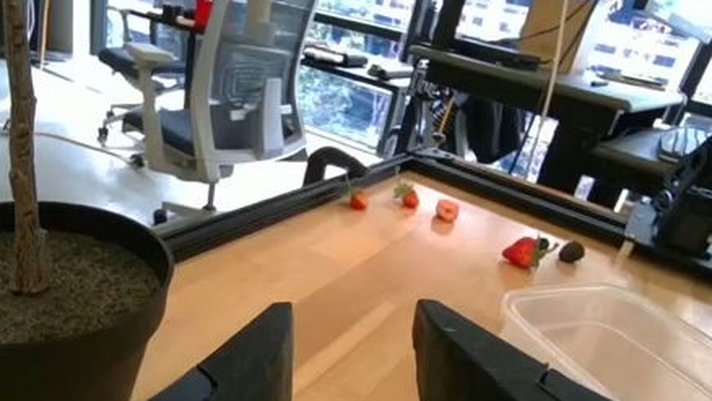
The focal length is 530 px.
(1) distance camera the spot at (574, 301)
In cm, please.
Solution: 34.6
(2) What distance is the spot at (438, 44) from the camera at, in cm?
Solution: 120.3
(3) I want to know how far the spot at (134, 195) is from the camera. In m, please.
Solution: 2.526
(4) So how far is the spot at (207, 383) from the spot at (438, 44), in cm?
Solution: 120.9
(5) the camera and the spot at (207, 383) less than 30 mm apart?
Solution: no
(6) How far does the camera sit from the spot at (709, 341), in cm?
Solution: 33.8
